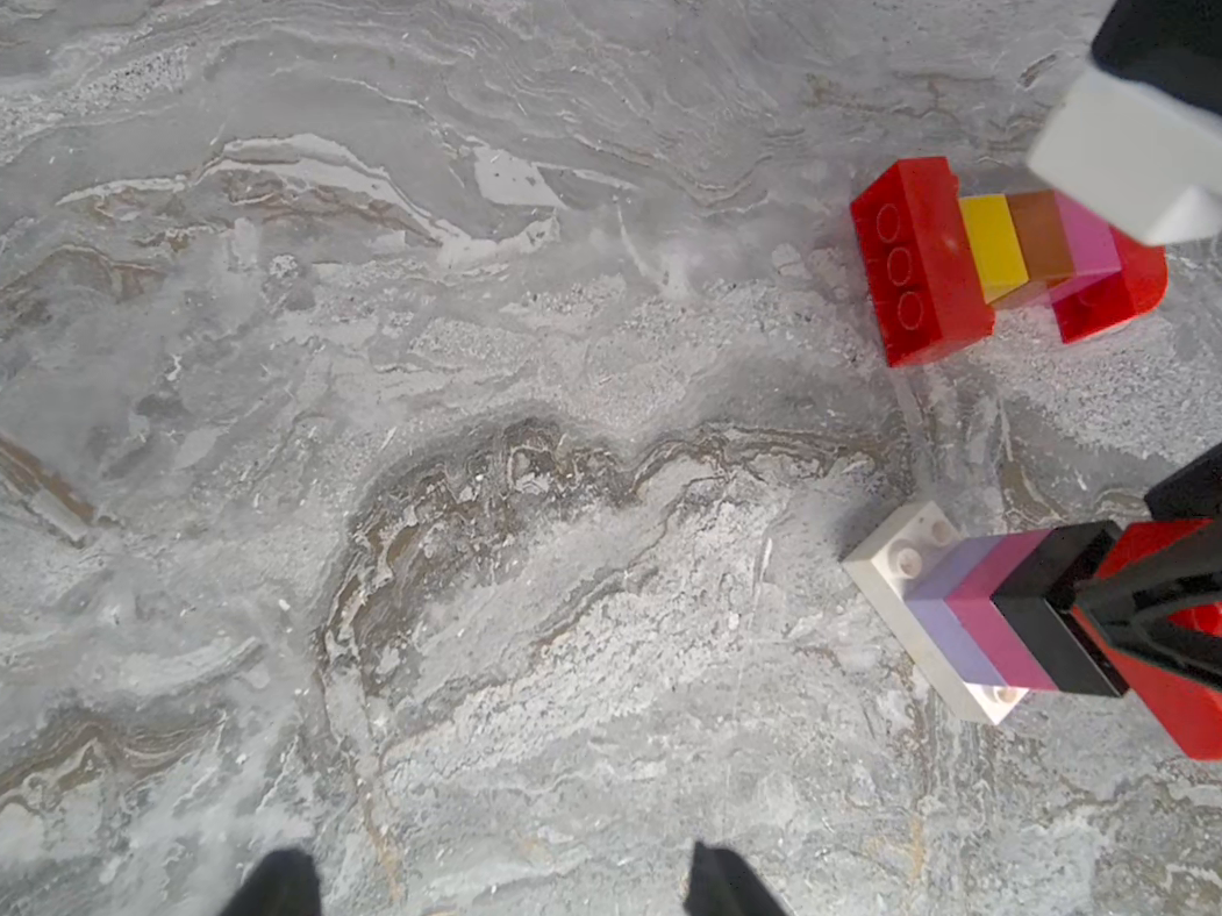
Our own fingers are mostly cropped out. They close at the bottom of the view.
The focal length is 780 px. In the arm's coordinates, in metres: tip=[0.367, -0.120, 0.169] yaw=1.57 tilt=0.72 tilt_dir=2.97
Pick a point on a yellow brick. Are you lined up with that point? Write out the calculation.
Yellow brick: at (993, 238)
Spot straight below the gripper: (436, 751)
Gap right in the image ≈ 0.192 m
Gap up in the image ≈ 0.161 m
Image right, in the arm's axes = (cos(yaw), sin(yaw)) = (cos(1.57), sin(1.57)) = (0.001, 1.000)
Image up, in the arm's axes = (-sin(yaw), cos(yaw)) = (-1.000, 0.001)
Move = gap right × image right + gap up × image up = 0.192 × (0.001, 1.000) + 0.161 × (-1.000, 0.001) = (-0.161, 0.192) m
Goal = tip + move = (0.367, -0.120) + (-0.161, 0.192) = (0.206, 0.072) m
Distance to move = √((-0.161)² + 0.192²) = 0.251 m
Lined up (within 0.02 m)? 0.251 ≥ 0.02, so no
